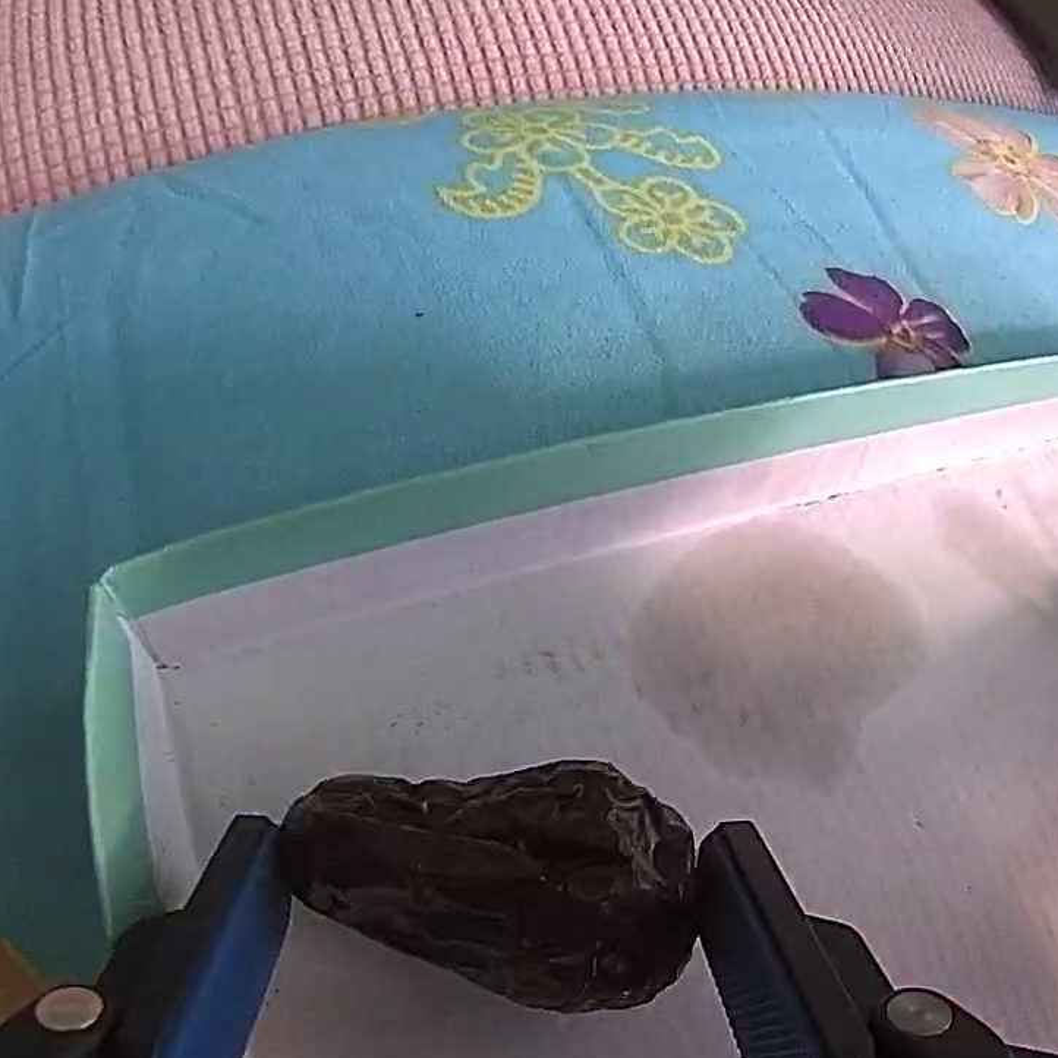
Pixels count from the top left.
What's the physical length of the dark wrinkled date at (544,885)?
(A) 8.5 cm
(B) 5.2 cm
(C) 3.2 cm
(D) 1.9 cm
(B) 5.2 cm
